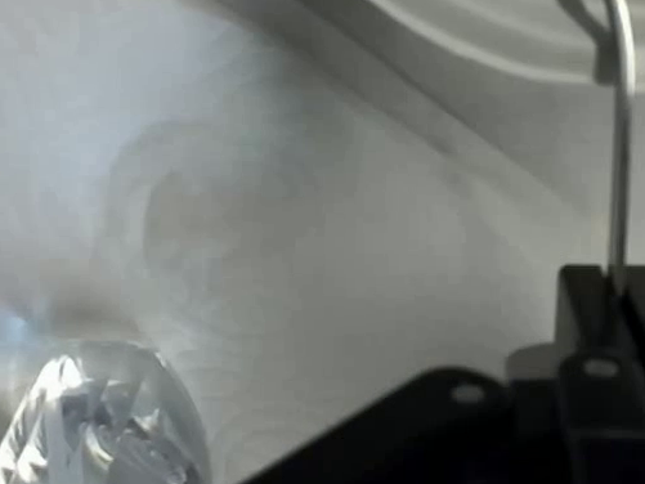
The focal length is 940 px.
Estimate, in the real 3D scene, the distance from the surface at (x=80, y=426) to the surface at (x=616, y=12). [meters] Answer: Approximately 0.17 metres.
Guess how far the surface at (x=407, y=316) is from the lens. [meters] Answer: Approximately 0.23 metres.
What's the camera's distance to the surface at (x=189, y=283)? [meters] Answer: Approximately 0.25 metres.
